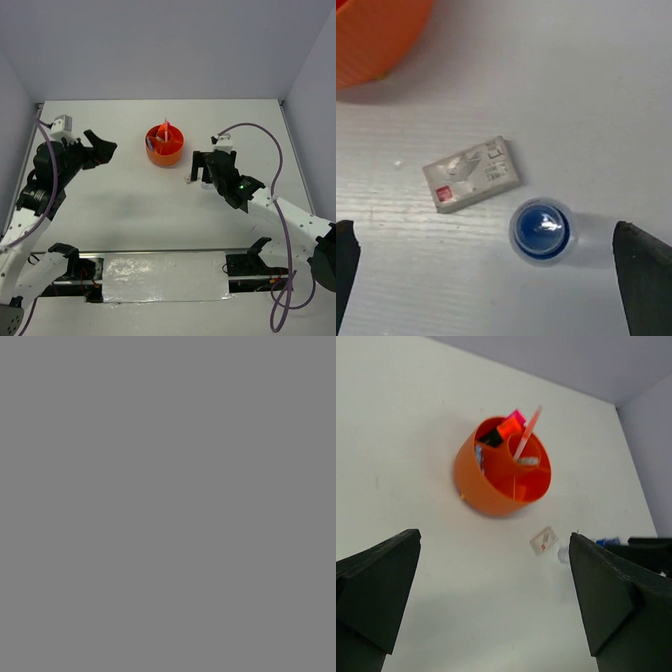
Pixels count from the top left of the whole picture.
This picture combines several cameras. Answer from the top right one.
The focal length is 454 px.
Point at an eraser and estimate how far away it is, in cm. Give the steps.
Position in the image: (473, 177)
Endpoints: (431, 191), (511, 160)
Apparent size = √((511 − 431)² + (191 − 160)²) = 86 px
Physical size ≈ 5.2 cm
Depth = focal length × physical size / apparent size = 454 × 5.2 / 86 = 27.5 cm
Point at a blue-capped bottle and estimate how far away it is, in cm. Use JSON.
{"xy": [540, 229], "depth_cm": 15.9}
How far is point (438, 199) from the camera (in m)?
0.274
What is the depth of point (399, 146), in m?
0.300
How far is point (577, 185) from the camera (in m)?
0.281
